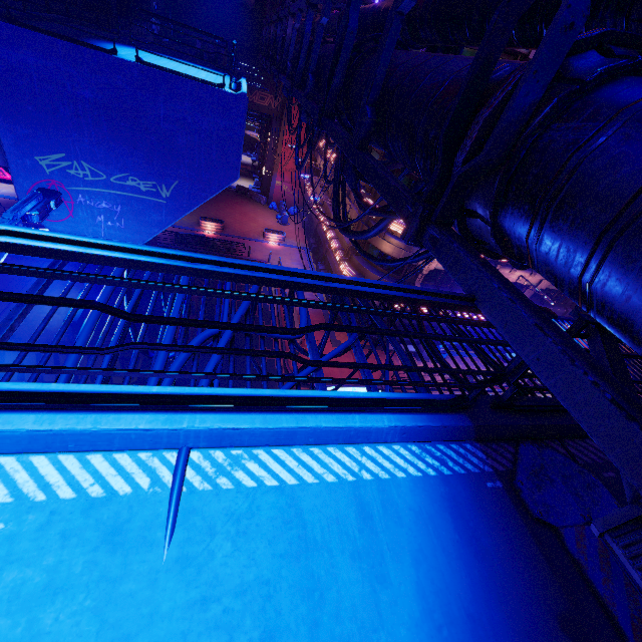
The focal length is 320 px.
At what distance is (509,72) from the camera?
109 inches

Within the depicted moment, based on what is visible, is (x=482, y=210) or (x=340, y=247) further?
(x=340, y=247)

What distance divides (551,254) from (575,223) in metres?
0.26

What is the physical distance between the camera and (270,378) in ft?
7.73

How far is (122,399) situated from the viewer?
7.22 ft

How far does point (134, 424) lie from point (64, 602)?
91 cm

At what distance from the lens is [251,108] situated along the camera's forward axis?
34.6 m

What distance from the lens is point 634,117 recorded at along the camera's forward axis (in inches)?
68.9

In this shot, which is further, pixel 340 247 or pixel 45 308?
pixel 340 247

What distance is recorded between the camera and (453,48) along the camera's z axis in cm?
581

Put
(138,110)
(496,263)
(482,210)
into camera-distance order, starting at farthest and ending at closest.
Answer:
1. (496,263)
2. (138,110)
3. (482,210)

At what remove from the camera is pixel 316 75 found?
8.45 meters

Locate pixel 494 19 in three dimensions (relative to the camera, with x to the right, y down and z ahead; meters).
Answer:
(1.24, -2.16, 2.30)

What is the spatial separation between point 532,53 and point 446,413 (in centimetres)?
1824

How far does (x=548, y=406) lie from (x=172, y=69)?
42.9 ft

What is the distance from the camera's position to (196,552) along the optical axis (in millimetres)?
1865

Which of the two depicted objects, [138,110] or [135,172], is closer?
[138,110]

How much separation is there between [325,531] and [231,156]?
492 inches

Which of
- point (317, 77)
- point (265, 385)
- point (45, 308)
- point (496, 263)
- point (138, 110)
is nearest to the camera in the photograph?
point (265, 385)

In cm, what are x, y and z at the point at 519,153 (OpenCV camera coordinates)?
(139, -117, 225)

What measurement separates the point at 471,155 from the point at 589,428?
2.08m

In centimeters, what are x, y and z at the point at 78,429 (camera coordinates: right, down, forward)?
(-155, 70, 205)

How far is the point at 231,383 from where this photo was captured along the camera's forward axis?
3037mm
